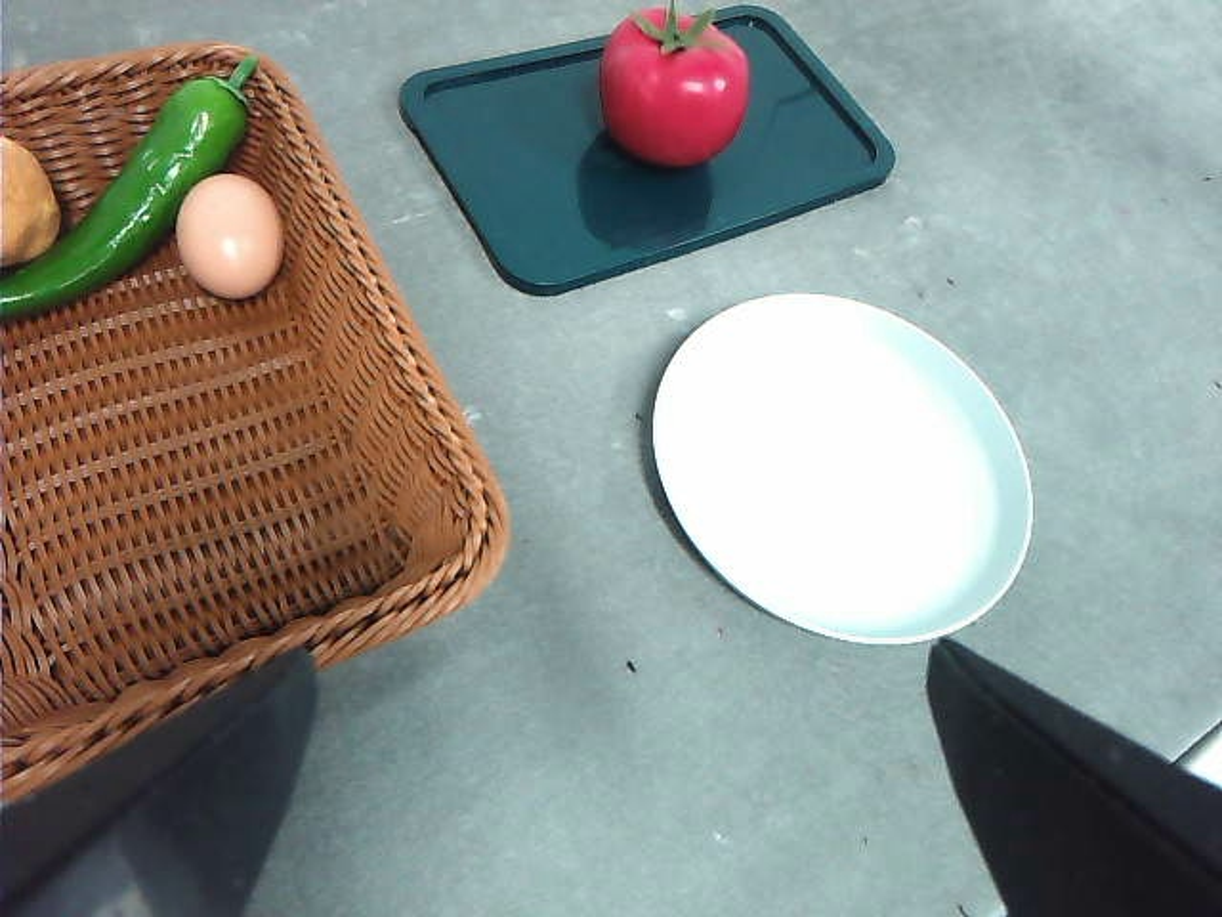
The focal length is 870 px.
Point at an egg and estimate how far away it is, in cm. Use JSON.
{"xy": [230, 234], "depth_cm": 37.0}
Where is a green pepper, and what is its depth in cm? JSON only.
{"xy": [132, 190], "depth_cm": 37.6}
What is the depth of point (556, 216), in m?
0.47
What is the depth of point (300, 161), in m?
0.38
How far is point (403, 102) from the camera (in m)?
0.48
